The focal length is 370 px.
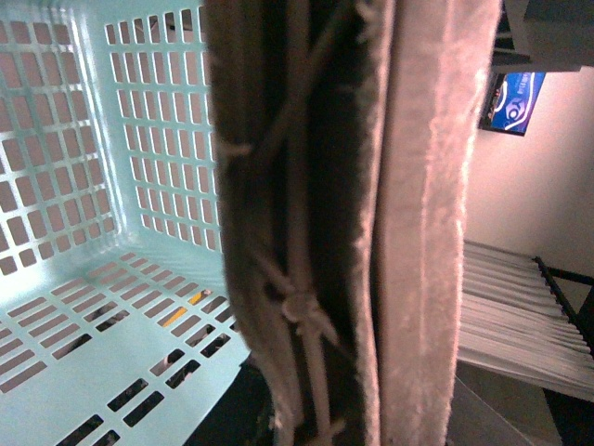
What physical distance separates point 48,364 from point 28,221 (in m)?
0.109

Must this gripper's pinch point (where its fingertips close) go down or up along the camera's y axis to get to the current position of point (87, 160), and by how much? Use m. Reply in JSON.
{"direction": "up", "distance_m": 0.077}

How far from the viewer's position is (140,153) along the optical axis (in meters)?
0.310

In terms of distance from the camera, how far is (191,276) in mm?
305

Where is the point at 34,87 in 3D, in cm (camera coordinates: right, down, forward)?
(-18.4, -9.9, 25.8)

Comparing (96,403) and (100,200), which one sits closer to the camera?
(96,403)

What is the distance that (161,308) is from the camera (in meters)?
0.278

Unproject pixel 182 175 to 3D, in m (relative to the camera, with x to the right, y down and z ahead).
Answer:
(-0.091, -0.042, 0.296)

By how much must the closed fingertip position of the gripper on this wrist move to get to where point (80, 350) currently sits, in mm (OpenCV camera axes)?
(-152, 59, 141)

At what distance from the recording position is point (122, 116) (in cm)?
29.9

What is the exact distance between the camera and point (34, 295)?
0.932 ft

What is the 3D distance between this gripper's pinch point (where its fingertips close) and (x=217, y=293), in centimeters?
20.4

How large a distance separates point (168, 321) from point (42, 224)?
127mm

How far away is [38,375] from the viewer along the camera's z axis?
0.226 metres

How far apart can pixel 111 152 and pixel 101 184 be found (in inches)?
1.12

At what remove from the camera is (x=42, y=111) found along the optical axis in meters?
0.266

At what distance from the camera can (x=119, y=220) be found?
1.089ft

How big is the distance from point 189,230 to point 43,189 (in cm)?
11.2

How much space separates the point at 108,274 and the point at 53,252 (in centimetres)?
4.4

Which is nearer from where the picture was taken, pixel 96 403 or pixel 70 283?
pixel 96 403

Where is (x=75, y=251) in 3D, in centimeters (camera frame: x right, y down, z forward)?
(-18.6, 1.9, 30.9)

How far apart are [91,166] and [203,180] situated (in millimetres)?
99

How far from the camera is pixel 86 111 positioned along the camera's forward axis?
0.952 ft
